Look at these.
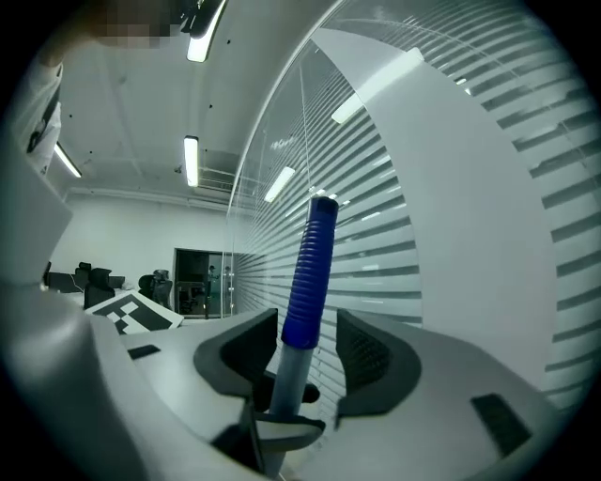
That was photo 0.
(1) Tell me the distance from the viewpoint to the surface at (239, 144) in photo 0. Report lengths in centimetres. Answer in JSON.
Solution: {"estimate_cm": 259.8}
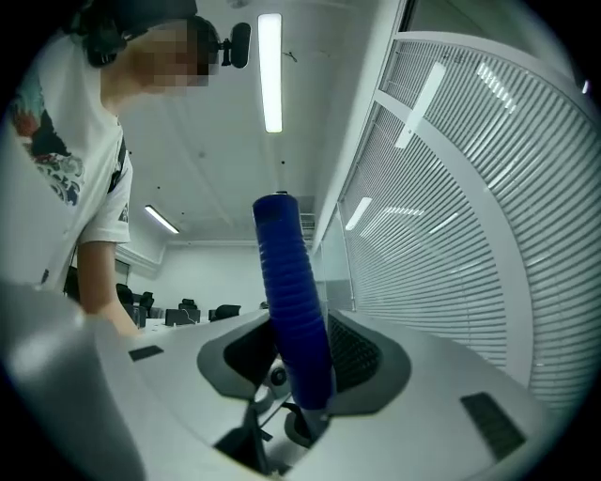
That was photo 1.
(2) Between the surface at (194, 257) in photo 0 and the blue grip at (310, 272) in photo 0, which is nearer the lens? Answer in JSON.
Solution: {"estimate": "blue grip at (310, 272) in photo 0"}
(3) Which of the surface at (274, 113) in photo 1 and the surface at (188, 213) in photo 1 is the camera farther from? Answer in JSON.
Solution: {"estimate": "surface at (188, 213) in photo 1"}
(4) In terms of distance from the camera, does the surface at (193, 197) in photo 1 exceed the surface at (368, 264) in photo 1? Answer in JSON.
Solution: {"estimate": true}
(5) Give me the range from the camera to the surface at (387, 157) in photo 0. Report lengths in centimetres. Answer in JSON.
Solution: {"estimate_cm": 14.8}
